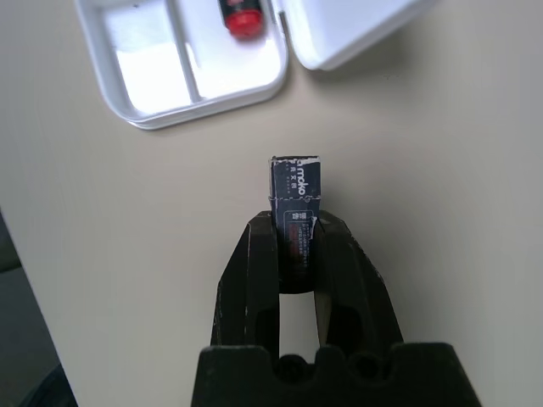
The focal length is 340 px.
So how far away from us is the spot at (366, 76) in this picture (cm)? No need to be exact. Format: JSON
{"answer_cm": 17}
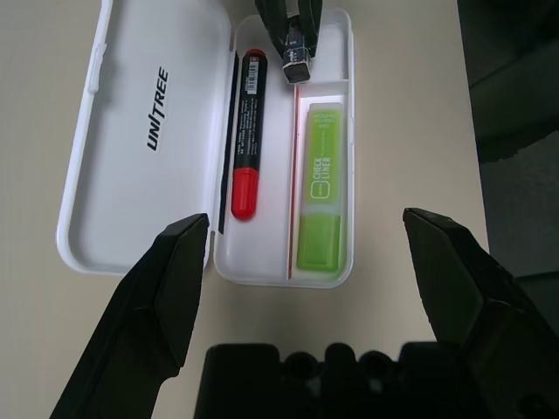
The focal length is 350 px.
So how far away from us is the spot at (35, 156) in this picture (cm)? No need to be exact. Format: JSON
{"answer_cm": 27}
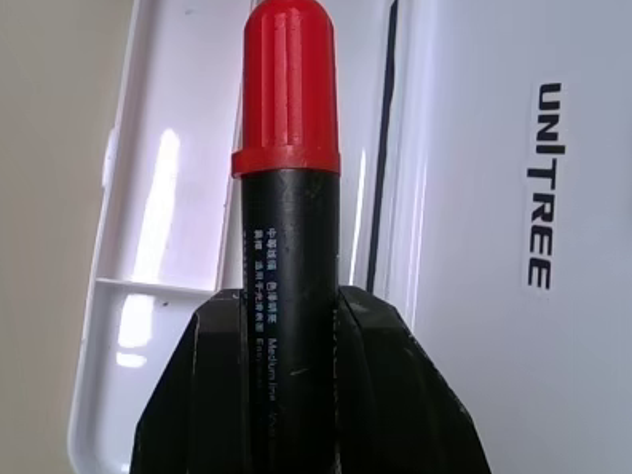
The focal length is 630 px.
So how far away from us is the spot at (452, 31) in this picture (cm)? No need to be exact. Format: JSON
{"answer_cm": 21}
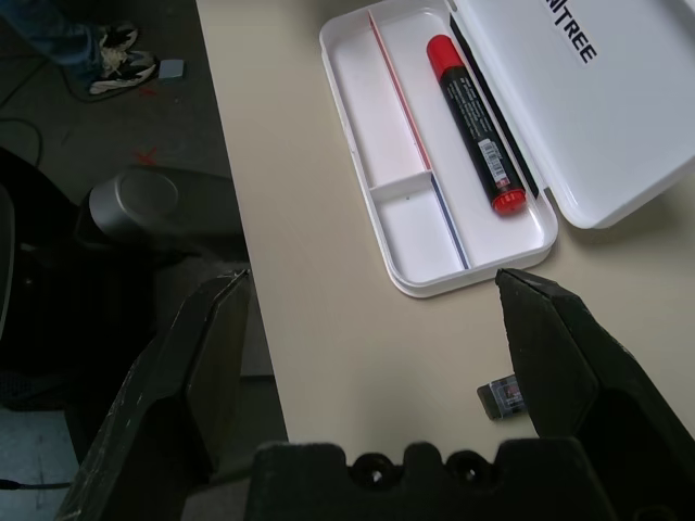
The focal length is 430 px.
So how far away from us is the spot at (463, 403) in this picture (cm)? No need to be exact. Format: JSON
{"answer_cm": 20}
